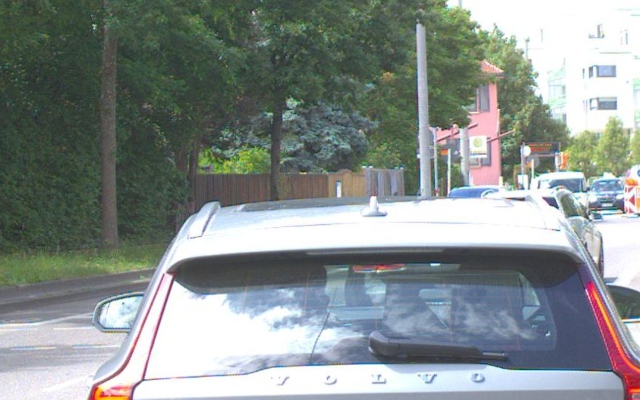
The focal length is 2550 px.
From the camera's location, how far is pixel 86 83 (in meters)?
57.2

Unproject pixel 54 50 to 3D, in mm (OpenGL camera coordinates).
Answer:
(-5513, 3098, -53150)

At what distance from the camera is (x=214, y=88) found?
5910 cm

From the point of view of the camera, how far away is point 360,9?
4858 centimetres

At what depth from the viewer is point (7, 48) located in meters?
49.3

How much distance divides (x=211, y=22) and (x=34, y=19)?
3.98 metres

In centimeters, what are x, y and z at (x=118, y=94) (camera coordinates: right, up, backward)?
(-446, 232, -5649)

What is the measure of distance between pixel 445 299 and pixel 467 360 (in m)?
0.23

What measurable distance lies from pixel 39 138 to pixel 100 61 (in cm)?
265

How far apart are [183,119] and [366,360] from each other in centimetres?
5326

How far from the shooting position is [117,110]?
57.4 m

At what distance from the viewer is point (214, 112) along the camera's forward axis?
201 feet

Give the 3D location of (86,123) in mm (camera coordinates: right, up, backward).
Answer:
(-5224, 1700, -56912)

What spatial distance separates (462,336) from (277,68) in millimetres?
51809

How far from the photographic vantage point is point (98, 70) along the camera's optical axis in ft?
182

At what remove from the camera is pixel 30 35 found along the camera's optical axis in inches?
1917

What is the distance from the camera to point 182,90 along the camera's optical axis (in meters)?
53.9
